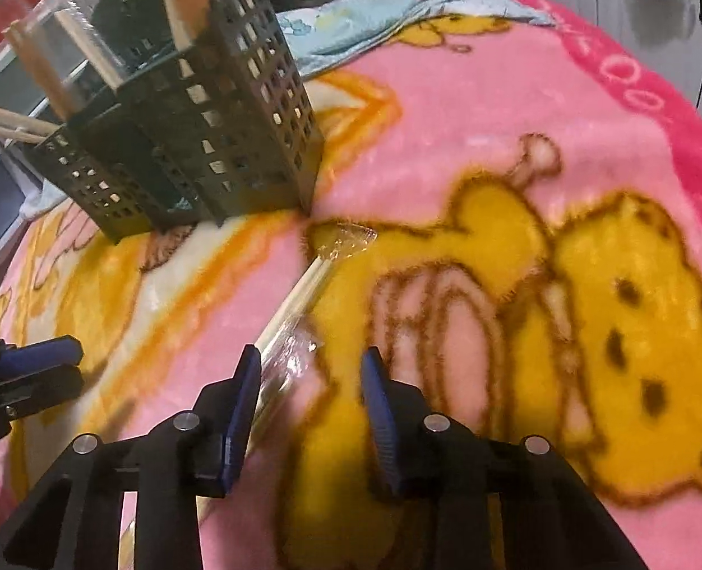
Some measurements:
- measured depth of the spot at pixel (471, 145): 172 millimetres
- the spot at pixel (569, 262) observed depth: 129 millimetres
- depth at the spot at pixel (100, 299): 196 millimetres
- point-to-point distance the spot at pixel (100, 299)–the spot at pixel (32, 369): 100 millimetres
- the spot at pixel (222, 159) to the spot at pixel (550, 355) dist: 172 millimetres
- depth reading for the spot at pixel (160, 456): 62 millimetres
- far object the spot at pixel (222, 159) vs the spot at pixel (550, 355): The spot at pixel (222, 159)
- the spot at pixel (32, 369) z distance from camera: 105 millimetres
